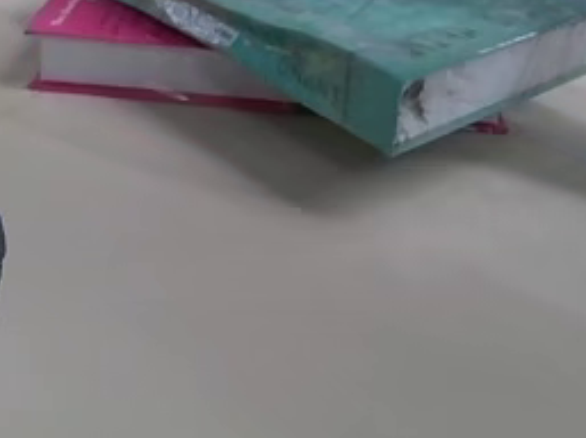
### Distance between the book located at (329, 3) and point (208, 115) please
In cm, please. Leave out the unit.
7.5

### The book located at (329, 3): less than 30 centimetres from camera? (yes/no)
no

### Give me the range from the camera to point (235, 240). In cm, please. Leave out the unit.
32.7

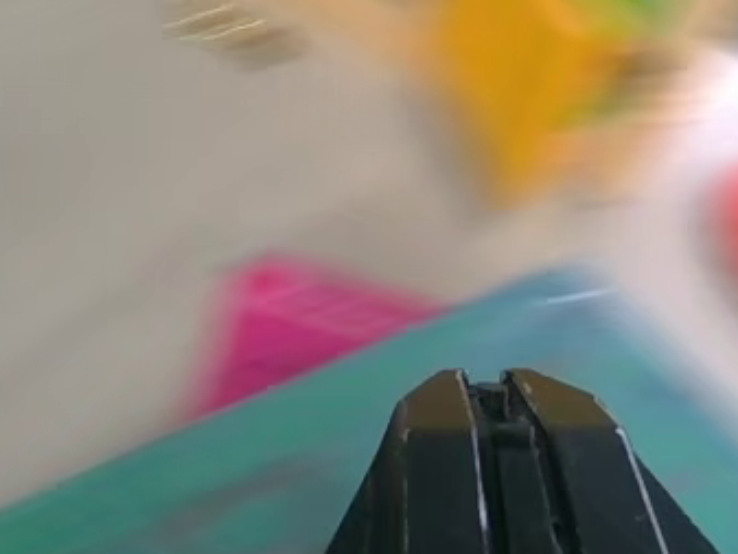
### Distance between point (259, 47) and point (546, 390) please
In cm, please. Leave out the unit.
30.2

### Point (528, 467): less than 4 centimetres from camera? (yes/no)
no

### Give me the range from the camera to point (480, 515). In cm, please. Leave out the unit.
6.6

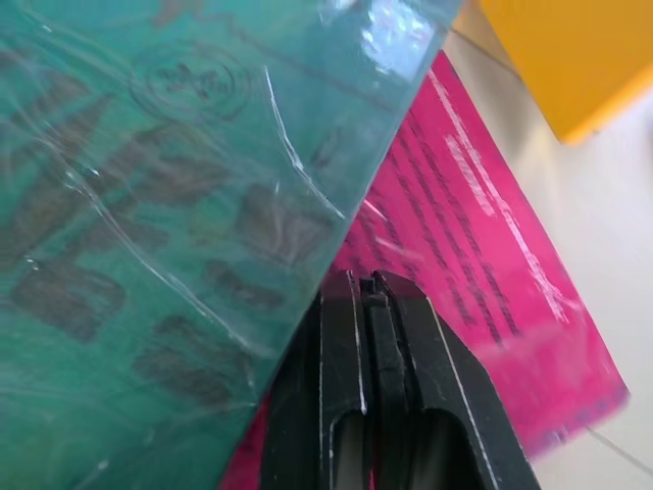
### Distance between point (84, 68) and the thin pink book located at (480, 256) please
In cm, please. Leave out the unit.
10.7

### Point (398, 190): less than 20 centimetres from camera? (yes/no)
yes

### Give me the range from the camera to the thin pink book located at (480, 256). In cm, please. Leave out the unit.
11.3

